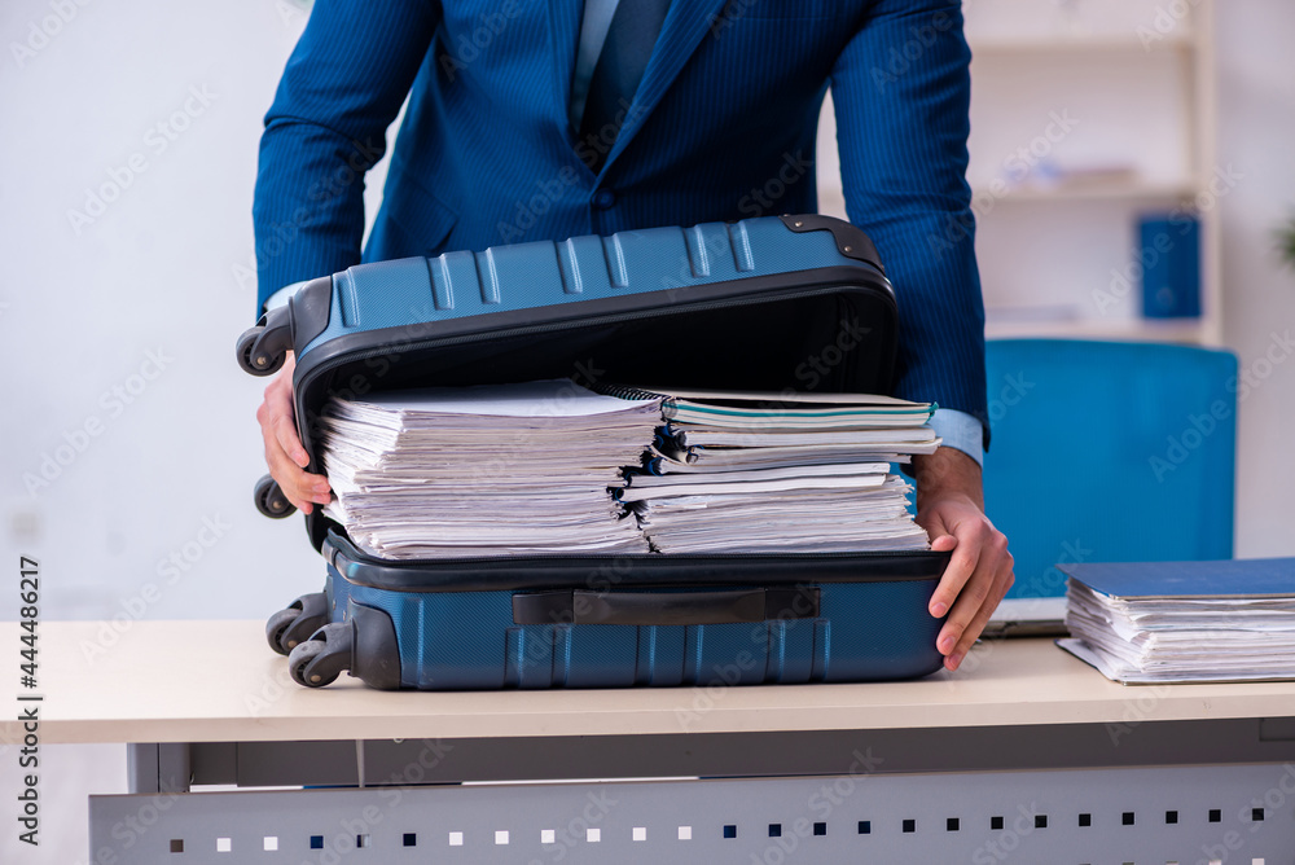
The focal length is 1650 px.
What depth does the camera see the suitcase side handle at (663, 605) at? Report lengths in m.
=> 1.344 meters.
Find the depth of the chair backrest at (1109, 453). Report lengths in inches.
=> 93.0 inches.
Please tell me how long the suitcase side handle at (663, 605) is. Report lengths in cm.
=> 24.8 centimeters.
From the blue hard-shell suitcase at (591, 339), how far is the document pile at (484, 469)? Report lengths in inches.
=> 5.7 inches.
